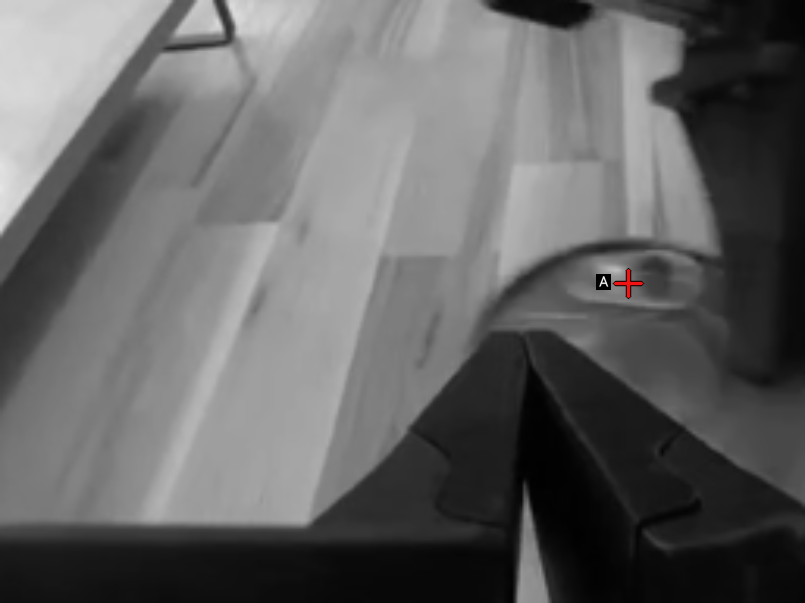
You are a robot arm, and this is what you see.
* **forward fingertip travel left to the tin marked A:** 14.1 cm
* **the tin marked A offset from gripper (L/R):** right 4.6 cm
